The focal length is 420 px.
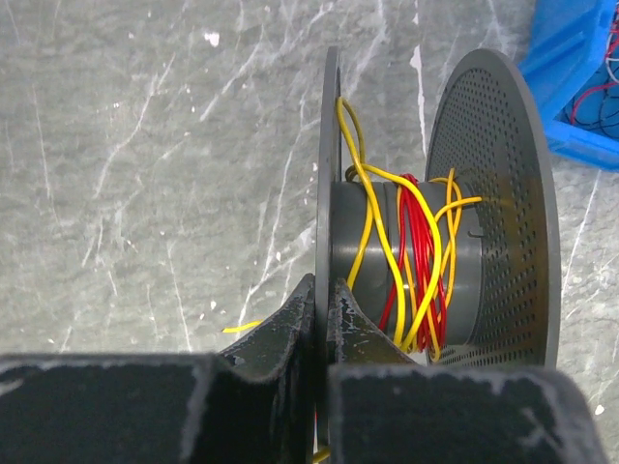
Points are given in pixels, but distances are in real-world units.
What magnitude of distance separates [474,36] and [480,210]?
0.29 meters

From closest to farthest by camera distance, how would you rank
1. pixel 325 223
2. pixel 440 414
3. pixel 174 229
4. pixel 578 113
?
pixel 440 414
pixel 325 223
pixel 174 229
pixel 578 113

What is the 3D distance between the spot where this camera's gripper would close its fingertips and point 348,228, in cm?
2.7

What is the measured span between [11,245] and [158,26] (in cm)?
20.9

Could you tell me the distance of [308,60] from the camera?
1.196ft

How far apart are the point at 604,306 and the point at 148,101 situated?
0.47 metres

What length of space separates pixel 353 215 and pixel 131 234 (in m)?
0.24

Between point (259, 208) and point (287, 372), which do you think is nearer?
point (287, 372)

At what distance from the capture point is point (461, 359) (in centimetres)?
17.0

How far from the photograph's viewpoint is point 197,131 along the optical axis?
35.5 cm

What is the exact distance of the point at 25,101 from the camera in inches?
13.50

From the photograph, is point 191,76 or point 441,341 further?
point 191,76

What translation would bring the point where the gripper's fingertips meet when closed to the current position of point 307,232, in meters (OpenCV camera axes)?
(-0.008, -0.018, 0.214)

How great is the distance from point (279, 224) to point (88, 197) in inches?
5.99

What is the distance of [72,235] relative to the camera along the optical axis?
1.135 ft

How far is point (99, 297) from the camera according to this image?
13.69 inches

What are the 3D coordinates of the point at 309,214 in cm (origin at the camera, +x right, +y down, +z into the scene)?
(0.1, -1.5, 36.4)

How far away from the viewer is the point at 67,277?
346mm

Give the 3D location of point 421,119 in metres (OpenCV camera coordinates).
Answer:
(0.102, -0.103, 0.373)

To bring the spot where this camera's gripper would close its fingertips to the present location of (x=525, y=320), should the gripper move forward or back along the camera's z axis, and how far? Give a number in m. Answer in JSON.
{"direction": "back", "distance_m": 0.025}

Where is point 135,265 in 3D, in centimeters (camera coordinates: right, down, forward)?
(-14.0, 2.7, 35.0)

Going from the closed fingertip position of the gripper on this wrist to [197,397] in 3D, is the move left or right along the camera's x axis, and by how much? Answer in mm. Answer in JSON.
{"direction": "left", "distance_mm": 16}

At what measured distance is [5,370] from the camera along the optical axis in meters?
0.04

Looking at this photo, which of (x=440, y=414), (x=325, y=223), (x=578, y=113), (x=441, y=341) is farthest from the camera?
(x=578, y=113)

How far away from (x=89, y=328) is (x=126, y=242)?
0.244 ft

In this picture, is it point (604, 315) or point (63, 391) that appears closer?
point (63, 391)

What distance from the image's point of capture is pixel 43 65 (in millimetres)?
344
